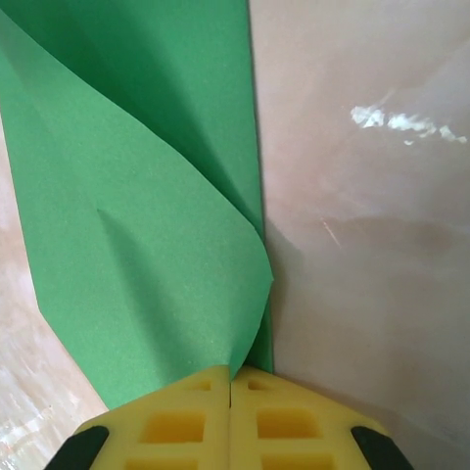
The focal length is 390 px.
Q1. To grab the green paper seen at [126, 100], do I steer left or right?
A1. Left.

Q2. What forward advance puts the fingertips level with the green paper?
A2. 2.0 centimetres.

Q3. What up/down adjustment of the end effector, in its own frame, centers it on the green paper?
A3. Up by 6.3 centimetres.

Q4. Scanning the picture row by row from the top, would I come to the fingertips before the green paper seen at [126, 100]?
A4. No.

